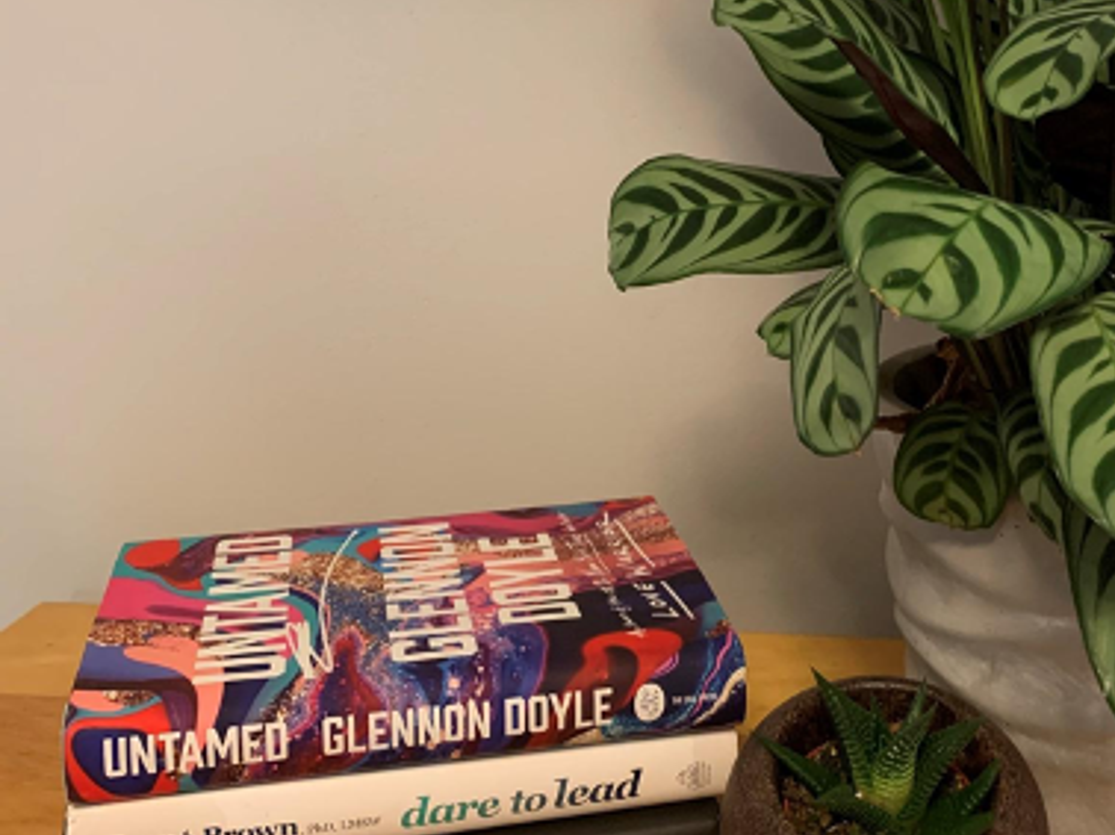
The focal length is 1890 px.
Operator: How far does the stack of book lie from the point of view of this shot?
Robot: 63.8 centimetres or so.
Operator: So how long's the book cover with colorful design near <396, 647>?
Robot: Best guess, 22.9 centimetres.
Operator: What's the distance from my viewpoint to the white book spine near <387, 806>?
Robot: Roughly 64.0 centimetres.
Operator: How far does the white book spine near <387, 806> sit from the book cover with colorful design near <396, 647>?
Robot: Best guess: 5.3 centimetres.
